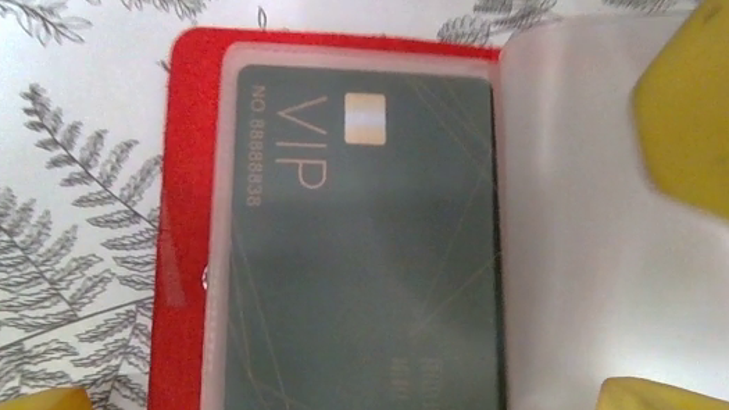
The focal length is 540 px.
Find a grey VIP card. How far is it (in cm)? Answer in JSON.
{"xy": [364, 374], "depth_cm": 10.2}
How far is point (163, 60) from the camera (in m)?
0.120
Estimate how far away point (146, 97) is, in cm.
11.8
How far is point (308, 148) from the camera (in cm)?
10.9
